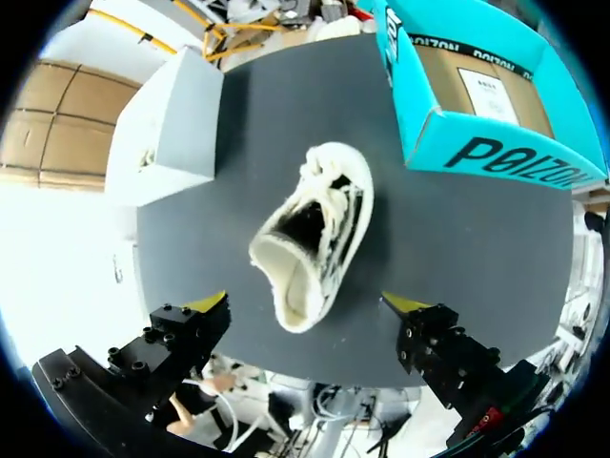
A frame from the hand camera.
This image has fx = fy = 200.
(1) What's the camera's distance to the spot at (329, 370)? Give it in mm. Tell me briefly.
Solution: About 285 millimeters.
(2) What is the depth value of the spot at (246, 105)? Give it in mm. Answer in a sentence.
Solution: It's 345 millimeters away.
(3) Is the spot at (380, 365) out past 400 millimeters from the camera?
Solution: No.
(4) What distance is there between the spot at (139, 190) and the spot at (307, 135)? Give it in mm. Answer in a sentence.
Solution: That's roughly 386 millimeters.
(5) Give me the depth of the spot at (307, 135). Give it in mm. Tell me briefly.
Solution: 302 millimeters, roughly.
(6) Out of the spot at (341, 264) and the spot at (139, 190), which one is the farther away? Tell me briefly.
Solution: Looks like the spot at (139, 190).
(7) How far is the spot at (261, 326) from me, looking through this camera? Give it in mm. Answer in a sentence.
Solution: It's about 330 millimeters away.
(8) How much distance lies between the spot at (261, 326) and the spot at (341, 264), point to point? Give it in mm. Tell me briefly.
Solution: ~202 millimeters
